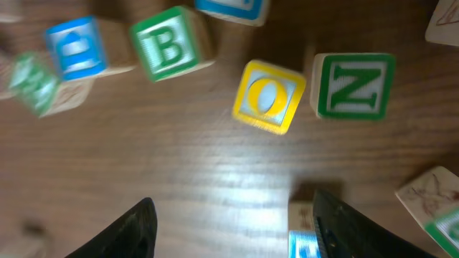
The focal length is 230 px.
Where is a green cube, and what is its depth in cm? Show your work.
Location: (353, 76)
Edge pixels: (351, 118), (353, 53)
Size in the image = √((353 − 351)² + (118 − 53)²) = 65 px
Actual size ≈ 2.9 cm
Depth = focal length × actual size ÷ size in the image = 230 × 2.9 ÷ 65 = 10.3 cm
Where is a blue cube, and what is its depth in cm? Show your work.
Location: (246, 11)
Edge pixels: (207, 12), (267, 12)
Size in the image = 267 − 207 = 60 px
Actual size ≈ 2.8 cm
Depth = focal length × actual size ÷ size in the image = 230 × 2.8 ÷ 60 = 10.7 cm
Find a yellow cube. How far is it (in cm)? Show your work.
Location: (273, 85)
Edge pixels: (258, 126), (279, 67)
Size in the image = √((279 − 258)² + (126 − 67)²) = 63 px
Actual size ≈ 3.1 cm
Depth = focal length × actual size ÷ size in the image = 230 × 3.1 ÷ 63 = 11.3 cm
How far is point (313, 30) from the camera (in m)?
0.129
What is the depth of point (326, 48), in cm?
13.0
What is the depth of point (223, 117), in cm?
15.6
